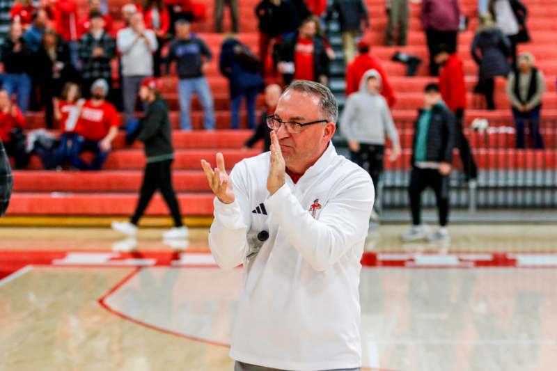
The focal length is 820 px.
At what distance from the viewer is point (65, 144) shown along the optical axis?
11617mm

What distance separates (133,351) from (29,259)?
3.61m

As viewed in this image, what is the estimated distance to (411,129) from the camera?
12.3 metres

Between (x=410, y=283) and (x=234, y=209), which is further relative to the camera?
(x=410, y=283)

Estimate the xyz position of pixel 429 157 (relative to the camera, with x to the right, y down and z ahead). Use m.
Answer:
(1.69, -0.31, 9.12)

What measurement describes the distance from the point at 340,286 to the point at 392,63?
478 inches

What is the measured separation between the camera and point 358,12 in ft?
42.7

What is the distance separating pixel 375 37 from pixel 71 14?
5.45 m

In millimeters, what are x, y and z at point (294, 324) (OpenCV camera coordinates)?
(51, 435, 2547)

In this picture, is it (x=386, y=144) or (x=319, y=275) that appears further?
(x=386, y=144)

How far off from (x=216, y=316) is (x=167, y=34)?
8.56m

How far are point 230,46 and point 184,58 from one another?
736 mm

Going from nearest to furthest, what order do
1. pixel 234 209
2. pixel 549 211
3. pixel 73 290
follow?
pixel 234 209 → pixel 73 290 → pixel 549 211

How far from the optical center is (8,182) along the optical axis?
4270 mm

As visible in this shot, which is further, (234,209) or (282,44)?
(282,44)

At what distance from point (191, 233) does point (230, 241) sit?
7718 millimetres

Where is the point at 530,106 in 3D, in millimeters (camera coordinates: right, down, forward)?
(3653, -1139, 11805)

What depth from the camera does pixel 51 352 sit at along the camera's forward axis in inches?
199

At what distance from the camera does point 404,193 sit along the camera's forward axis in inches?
438

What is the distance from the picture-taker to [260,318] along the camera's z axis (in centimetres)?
259

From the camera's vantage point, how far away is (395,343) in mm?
5285

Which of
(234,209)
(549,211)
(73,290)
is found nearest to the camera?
(234,209)

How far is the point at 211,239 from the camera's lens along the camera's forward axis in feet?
8.57
